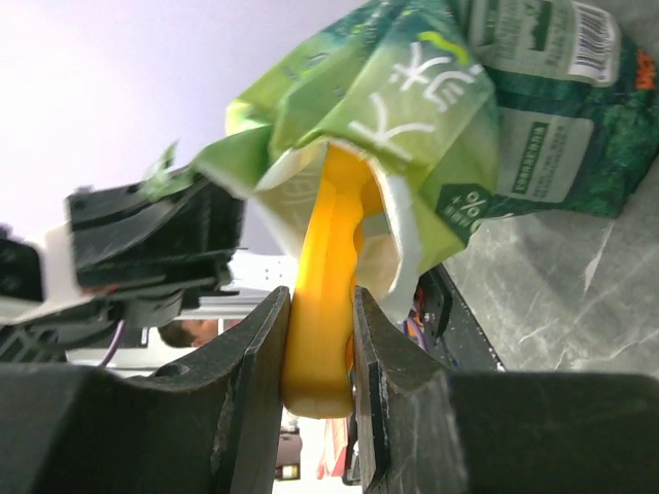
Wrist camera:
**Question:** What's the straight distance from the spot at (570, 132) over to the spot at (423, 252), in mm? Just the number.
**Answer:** 86

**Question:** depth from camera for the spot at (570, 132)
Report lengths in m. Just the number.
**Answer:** 0.171

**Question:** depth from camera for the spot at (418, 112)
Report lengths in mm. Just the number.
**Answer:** 140

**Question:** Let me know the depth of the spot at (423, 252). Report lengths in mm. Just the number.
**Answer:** 154

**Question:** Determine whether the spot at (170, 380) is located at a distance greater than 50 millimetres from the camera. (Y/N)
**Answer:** Y

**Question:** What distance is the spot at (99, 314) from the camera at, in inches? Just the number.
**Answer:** 12.5

